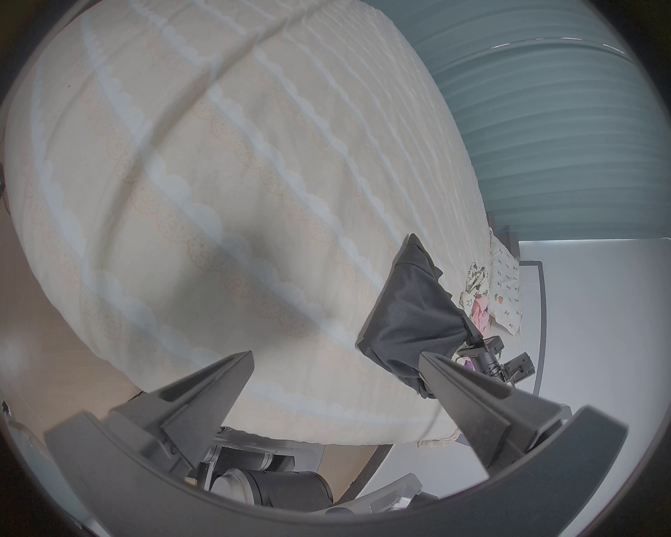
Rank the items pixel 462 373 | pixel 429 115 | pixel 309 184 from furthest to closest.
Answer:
pixel 429 115 → pixel 309 184 → pixel 462 373

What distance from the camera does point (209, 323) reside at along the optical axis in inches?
4.13

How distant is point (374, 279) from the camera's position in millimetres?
213

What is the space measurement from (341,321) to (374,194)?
155 millimetres

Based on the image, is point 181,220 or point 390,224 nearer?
point 181,220

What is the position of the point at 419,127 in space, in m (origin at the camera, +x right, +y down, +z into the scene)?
(0.198, -0.332, 0.335)

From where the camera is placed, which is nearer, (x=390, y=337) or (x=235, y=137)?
(x=235, y=137)

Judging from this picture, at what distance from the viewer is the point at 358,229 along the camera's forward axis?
196 mm

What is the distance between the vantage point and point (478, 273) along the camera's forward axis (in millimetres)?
556

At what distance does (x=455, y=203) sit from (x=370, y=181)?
16.62 inches

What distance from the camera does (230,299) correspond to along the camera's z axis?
0.12m

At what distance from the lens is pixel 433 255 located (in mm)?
330

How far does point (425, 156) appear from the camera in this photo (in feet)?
1.10

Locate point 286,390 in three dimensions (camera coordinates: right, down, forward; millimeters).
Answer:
(-43, 107, 138)

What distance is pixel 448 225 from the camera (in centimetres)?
40.7

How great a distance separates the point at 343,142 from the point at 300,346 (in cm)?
21.7

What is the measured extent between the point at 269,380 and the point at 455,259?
509mm

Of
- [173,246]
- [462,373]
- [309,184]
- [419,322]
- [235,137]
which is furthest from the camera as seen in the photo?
[419,322]

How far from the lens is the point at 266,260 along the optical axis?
0.435 feet

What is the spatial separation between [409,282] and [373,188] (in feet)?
0.42

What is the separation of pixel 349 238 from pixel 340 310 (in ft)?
0.25

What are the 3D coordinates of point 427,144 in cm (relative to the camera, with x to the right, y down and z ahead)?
(22.2, -29.9, 35.4)

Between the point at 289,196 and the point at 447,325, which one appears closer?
the point at 289,196
